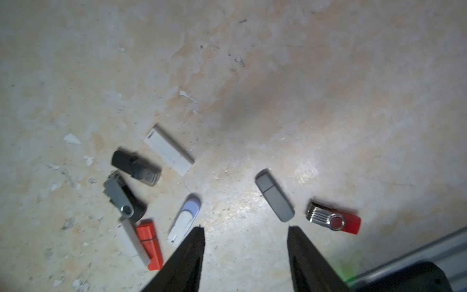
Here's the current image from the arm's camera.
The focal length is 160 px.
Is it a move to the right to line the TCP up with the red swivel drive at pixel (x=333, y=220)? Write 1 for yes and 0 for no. 1
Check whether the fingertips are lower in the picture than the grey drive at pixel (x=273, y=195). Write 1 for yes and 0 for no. 1.
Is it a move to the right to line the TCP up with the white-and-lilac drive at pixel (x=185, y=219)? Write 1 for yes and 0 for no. 0
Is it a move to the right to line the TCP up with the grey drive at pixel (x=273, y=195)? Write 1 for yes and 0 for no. 1
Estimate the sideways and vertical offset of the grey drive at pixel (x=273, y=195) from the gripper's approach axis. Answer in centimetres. It's 3.8 centimetres right and 3.7 centimetres down.
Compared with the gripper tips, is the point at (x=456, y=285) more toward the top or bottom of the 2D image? The point at (x=456, y=285) is closer to the bottom edge than the gripper tips.
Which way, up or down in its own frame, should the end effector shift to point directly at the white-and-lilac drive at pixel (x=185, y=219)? You'd move down.
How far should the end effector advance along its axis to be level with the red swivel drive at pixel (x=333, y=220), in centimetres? The red swivel drive at pixel (x=333, y=220): 6.0 centimetres.
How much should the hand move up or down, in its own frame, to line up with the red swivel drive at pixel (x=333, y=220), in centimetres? The gripper should go 5.8 centimetres down.
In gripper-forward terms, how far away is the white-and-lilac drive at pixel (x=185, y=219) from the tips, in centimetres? 6.8 centimetres.
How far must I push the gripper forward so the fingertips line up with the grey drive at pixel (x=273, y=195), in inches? 2.8 inches or so.
